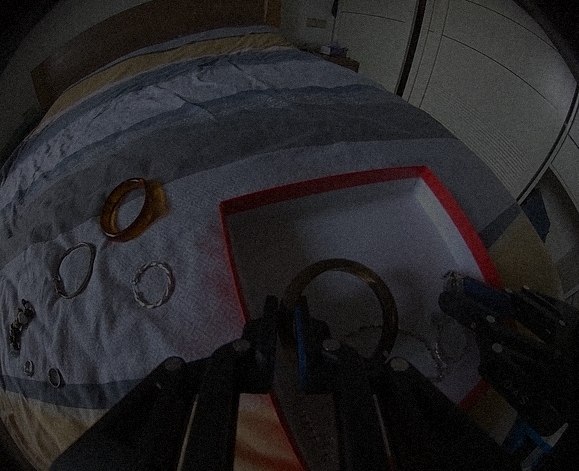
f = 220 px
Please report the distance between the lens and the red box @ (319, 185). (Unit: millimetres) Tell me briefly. Its depth is about 166 millimetres.
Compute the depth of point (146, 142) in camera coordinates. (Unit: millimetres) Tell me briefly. Maybe 261 millimetres.
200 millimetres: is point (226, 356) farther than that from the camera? No
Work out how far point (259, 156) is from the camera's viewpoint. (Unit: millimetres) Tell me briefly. Depth: 226 millimetres.
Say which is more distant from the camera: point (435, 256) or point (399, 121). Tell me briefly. Point (399, 121) sits farther back.
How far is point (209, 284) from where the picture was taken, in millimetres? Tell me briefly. 153 millimetres or so.
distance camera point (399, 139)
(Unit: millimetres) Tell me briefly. Close to 281 millimetres.
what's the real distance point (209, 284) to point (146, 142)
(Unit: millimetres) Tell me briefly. Estimated: 262 millimetres.
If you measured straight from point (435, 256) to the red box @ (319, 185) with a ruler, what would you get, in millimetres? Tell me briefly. Around 132 millimetres, point to point.
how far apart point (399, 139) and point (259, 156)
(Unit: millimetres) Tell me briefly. Around 219 millimetres.
